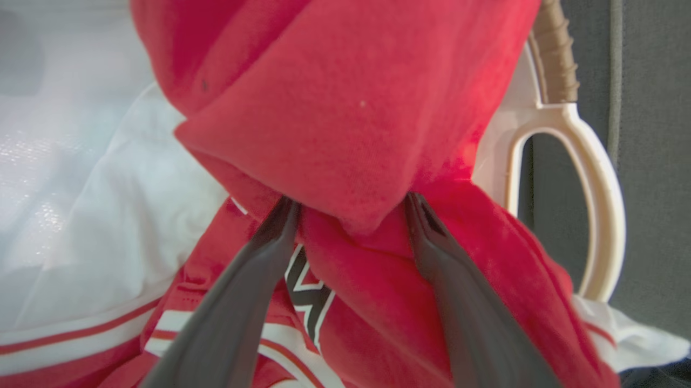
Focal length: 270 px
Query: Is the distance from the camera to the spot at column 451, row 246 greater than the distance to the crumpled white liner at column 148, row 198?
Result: No.
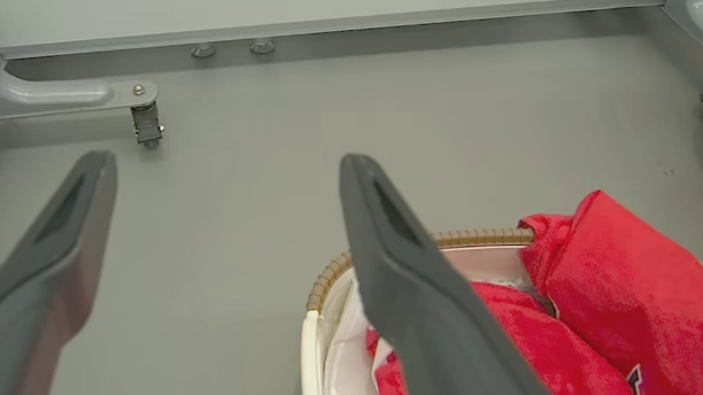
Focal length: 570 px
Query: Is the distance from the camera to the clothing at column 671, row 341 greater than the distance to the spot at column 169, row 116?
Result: No.
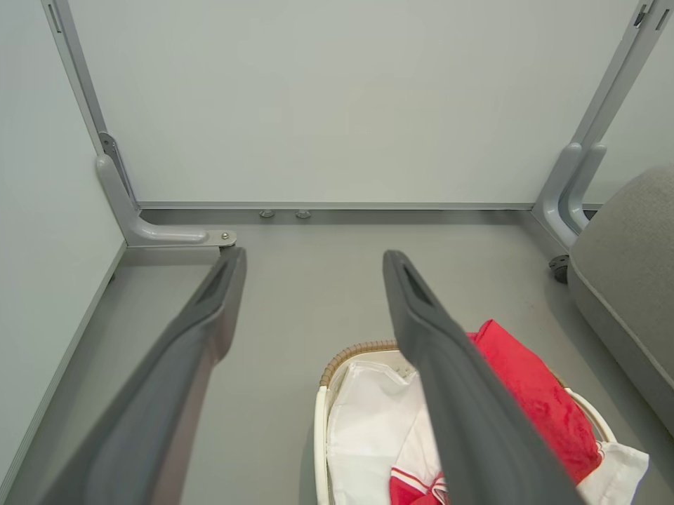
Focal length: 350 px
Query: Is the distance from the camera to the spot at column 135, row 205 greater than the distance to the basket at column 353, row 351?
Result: Yes.
